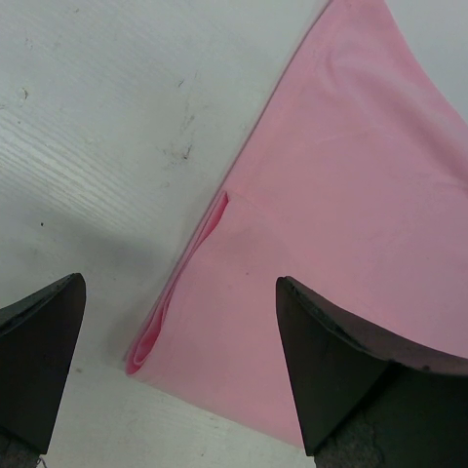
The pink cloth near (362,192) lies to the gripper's right.
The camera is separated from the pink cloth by 30.8 cm.
